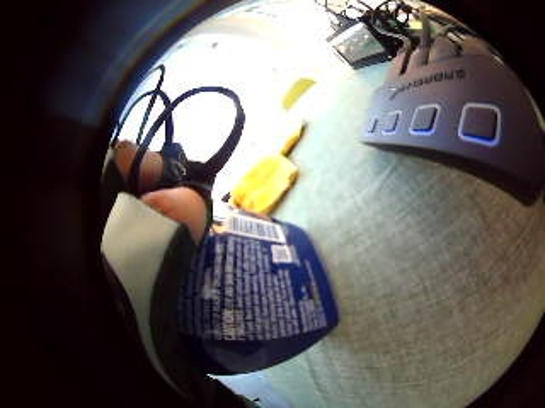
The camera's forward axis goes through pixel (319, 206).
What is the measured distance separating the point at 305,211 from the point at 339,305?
9.1 centimetres

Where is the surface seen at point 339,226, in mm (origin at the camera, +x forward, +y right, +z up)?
(98, 14, -15)

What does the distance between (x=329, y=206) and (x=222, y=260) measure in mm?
87

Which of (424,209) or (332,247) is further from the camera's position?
(332,247)

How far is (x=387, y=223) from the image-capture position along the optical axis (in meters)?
0.070

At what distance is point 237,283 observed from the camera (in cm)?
5.2

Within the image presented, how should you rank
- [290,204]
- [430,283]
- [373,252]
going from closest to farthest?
[430,283] → [373,252] → [290,204]

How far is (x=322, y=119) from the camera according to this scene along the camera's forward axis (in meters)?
0.193

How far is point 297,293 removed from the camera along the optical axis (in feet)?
0.212

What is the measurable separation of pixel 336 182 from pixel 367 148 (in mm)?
39

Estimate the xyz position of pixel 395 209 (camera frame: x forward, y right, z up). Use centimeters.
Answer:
(6.8, 4.1, -0.2)

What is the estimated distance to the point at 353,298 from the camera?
65mm

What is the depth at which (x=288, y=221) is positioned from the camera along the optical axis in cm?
15.4

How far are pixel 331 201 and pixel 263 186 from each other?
0.170 meters

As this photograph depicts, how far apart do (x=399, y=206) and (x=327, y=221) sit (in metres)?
0.057

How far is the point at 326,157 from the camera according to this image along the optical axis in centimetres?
14.5

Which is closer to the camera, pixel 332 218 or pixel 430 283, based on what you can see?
pixel 430 283

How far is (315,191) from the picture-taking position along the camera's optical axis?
5.39 inches

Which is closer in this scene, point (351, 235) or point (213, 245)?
point (213, 245)

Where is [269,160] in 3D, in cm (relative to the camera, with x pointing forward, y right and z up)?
(23.6, -9.0, 8.2)

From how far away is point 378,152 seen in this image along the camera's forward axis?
0.293 ft

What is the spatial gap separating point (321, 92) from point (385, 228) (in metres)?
0.390

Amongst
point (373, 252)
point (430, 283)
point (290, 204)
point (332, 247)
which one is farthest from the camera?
point (290, 204)
